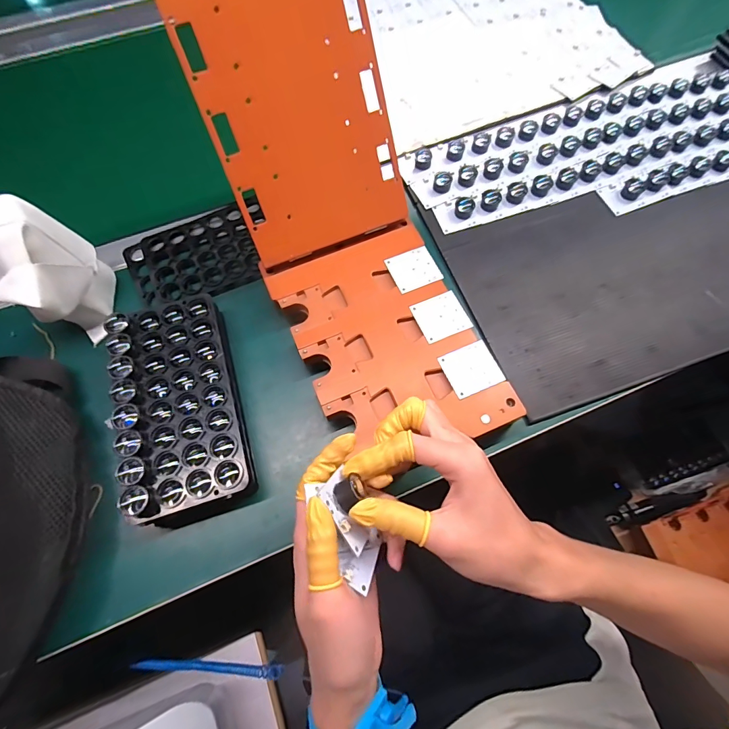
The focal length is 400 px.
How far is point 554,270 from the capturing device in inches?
17.42

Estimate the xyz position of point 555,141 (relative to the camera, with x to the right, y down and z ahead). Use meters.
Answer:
(0.241, -0.281, 0.498)

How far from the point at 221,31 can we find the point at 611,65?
0.55 meters

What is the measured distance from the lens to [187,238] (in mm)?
454

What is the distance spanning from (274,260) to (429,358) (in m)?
0.18

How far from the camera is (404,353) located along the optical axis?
373mm

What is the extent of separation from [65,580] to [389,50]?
726 millimetres

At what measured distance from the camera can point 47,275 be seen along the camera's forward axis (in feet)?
1.14

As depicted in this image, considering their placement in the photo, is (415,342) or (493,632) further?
(493,632)

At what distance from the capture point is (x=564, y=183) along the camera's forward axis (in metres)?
0.47

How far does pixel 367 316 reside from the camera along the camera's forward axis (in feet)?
1.27

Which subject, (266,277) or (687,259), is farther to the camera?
(687,259)

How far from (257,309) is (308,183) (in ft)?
0.46

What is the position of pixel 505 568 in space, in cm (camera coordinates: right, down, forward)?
(8.7, 12.6, 24.4)

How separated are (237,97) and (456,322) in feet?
0.89

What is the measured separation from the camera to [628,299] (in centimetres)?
42.7

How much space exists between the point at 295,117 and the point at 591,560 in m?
0.42

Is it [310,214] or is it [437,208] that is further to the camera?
[437,208]

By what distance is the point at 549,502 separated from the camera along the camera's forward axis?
80.1 centimetres

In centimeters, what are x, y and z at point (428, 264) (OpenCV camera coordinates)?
(6.6, -10.3, 40.6)

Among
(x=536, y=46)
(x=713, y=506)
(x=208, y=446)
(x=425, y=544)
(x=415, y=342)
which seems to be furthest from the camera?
(x=713, y=506)

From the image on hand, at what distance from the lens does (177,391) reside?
14.06 inches

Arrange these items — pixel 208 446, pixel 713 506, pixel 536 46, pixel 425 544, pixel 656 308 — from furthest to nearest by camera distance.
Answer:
1. pixel 713 506
2. pixel 536 46
3. pixel 656 308
4. pixel 208 446
5. pixel 425 544
